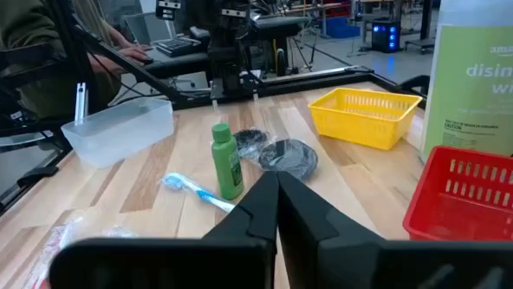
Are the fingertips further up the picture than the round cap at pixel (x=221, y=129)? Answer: No.
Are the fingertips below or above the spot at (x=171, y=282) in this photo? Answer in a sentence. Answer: In the photo, the fingertips are above the spot at (x=171, y=282).
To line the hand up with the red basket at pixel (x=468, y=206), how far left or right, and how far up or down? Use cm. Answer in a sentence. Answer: Lining the jaws up with the red basket requires a translation of 22.7 cm to the right and 12.4 cm down.
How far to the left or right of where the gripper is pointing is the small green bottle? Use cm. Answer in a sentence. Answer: Taken left-right from the claw, the small green bottle is located 4.3 cm to the left.
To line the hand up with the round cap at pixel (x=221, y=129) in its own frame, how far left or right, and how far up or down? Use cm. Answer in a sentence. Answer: It's 4.6 cm to the left and 5.9 cm down in the gripper's frame.
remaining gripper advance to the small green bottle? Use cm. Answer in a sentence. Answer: The gripper's remaining advance to be level with the small green bottle is 21.9 cm.
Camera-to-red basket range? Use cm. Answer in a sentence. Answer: The distance between the lens and the red basket is 30.3 cm.
